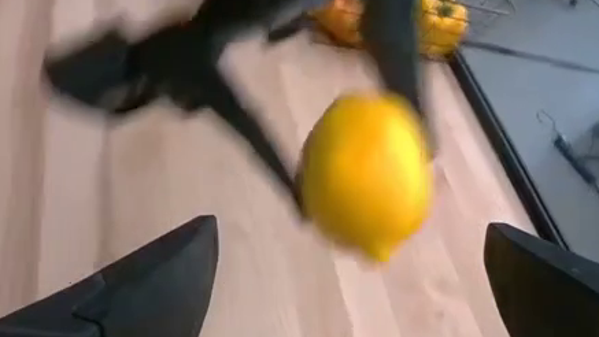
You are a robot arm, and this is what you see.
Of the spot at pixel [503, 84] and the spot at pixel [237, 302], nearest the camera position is the spot at pixel [237, 302].
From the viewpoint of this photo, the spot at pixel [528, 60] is 2.77 m away.
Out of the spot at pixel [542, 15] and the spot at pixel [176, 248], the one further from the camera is the spot at pixel [542, 15].
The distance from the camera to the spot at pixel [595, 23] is 3.62 m.
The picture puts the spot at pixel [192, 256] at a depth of 0.09 m.
